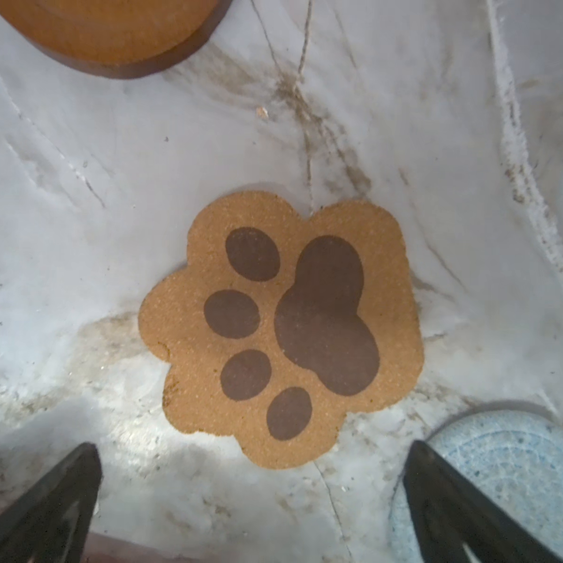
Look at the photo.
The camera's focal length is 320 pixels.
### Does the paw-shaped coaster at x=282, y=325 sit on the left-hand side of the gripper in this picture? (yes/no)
no

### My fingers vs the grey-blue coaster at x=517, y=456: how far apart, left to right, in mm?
127 millimeters right

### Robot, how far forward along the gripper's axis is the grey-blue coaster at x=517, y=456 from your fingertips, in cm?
3.9 centimeters

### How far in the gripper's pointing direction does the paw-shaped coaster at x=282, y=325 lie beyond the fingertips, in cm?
5.3 centimeters

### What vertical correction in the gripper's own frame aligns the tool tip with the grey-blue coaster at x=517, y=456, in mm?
51 millimeters down

